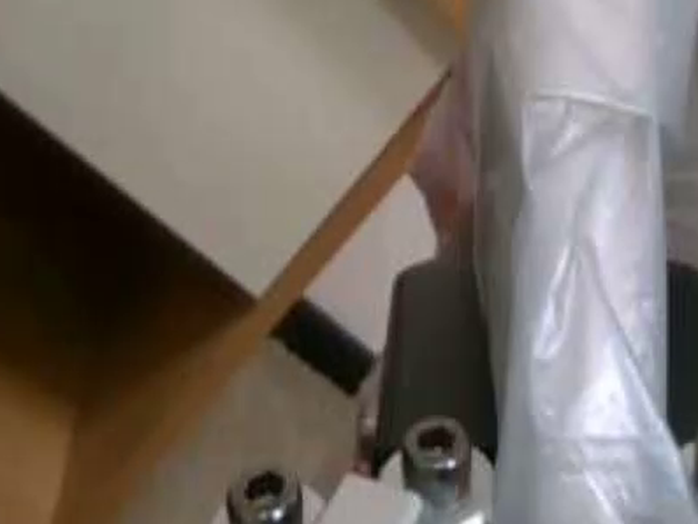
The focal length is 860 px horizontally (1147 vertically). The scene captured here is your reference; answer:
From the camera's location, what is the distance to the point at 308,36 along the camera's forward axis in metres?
0.339

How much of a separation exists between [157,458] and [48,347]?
16.7cm

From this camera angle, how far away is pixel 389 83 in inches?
13.72

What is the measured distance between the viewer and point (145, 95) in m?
0.353

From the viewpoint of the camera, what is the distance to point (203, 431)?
76.9 cm

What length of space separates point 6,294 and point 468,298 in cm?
52.7

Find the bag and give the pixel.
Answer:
[581, 303]

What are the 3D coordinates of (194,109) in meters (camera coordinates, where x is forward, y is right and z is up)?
(0.356, -0.061, 0.046)

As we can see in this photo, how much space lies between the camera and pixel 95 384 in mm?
583

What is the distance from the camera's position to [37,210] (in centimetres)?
64.2

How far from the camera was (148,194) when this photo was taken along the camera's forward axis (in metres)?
0.377

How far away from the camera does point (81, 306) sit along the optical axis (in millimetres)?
629

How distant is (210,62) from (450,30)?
0.095m

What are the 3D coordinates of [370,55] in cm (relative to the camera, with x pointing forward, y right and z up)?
(34.3, 0.9, 6.2)

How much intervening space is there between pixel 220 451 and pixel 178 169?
44.1 centimetres
